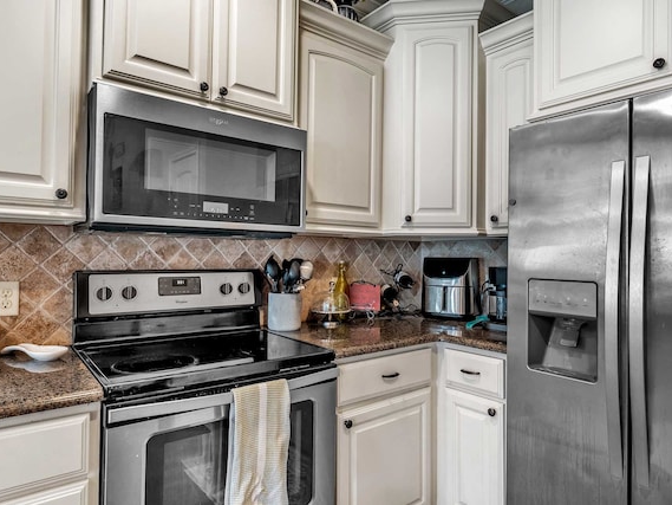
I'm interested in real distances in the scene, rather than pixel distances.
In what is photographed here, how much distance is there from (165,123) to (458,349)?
141 centimetres

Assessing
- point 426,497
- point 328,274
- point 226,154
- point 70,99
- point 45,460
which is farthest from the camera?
point 328,274

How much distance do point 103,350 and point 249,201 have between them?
72 centimetres

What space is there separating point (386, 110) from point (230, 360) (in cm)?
138

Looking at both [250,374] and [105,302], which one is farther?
[105,302]

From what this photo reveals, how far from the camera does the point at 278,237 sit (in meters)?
1.81

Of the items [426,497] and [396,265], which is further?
[396,265]

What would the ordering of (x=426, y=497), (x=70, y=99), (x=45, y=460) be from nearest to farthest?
(x=45, y=460)
(x=70, y=99)
(x=426, y=497)

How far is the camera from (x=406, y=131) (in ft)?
6.88

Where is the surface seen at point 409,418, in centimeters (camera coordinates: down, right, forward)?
(68, 30, 181)

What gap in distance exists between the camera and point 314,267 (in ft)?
7.24

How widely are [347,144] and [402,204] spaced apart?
380 mm

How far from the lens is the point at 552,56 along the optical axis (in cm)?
165

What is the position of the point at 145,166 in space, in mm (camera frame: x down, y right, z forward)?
(-266, -586, 1352)

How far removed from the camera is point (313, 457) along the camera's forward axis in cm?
148

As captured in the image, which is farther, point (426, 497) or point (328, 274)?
point (328, 274)

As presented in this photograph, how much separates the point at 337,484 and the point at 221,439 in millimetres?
533

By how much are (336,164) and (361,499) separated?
1.34 metres

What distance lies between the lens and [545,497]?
1503mm

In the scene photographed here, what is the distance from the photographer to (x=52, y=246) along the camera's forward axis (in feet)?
4.95

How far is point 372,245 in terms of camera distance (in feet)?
8.11

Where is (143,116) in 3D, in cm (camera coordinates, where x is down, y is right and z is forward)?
(-41, -59, 134)

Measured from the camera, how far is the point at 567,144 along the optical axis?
145 cm
